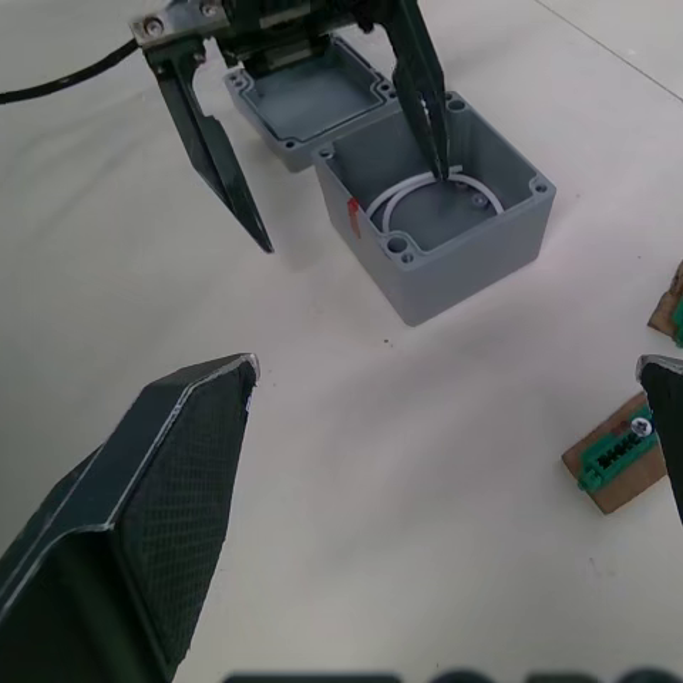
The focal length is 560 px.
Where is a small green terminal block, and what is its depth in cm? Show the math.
Position in the image: (612, 454)
Endpoints: (605, 436), (628, 465)
Apparent span = sqrt((628 - 605)**2 + (465 - 436)**2) = 37 px
Physical span ~ 1.3 cm
Depth = focal length * physical span / apparent span = 560 * 1.3 / 37 = 19.7 cm
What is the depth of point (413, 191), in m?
0.268
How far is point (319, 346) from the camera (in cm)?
24.2
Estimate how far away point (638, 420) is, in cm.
19.2
